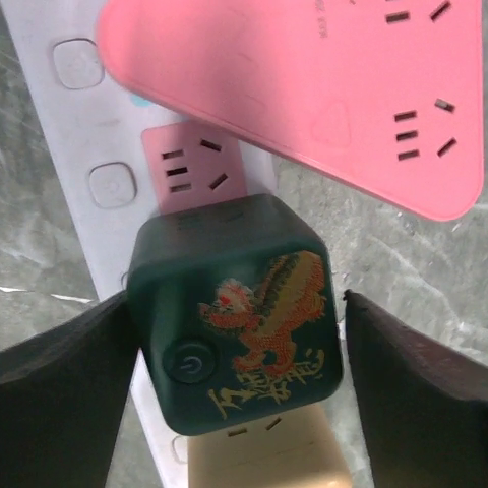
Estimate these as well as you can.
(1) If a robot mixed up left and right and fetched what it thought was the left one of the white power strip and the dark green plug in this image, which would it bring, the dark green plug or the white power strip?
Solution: the dark green plug
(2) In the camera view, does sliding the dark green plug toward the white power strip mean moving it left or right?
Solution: left
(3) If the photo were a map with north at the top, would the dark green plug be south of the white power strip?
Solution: yes
